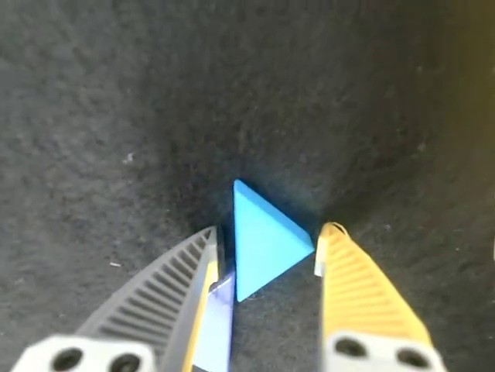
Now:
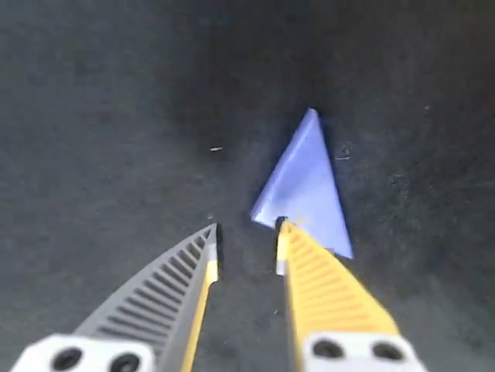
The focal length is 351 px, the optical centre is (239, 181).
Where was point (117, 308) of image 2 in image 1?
on the gripper
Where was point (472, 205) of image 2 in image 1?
hidden
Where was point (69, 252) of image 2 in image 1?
out of view
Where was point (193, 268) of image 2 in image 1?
on the gripper
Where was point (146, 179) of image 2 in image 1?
[13, 279]
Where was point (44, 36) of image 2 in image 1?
out of view
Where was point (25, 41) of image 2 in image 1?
out of view
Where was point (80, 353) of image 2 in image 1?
on the gripper
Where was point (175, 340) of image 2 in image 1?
on the gripper
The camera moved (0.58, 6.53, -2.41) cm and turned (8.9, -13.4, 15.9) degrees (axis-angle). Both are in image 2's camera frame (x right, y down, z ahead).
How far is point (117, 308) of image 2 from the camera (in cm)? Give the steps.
Match in image 1: it moves with the camera, so can't triangulate
Estimated depth ≈ 8.6 cm
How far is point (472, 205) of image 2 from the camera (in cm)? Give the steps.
Match in image 1: hidden, so can't triangulate
Estimated depth ≈ 14.6 cm
